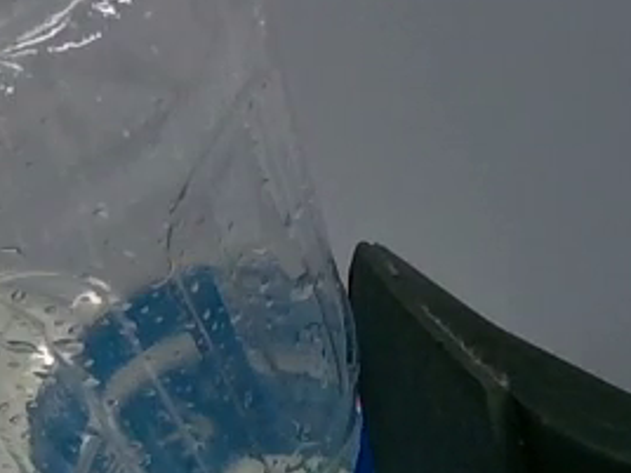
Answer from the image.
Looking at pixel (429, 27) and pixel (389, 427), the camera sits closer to pixel (389, 427).
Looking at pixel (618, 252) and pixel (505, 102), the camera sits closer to pixel (505, 102).
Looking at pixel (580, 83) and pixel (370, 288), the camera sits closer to pixel (370, 288).
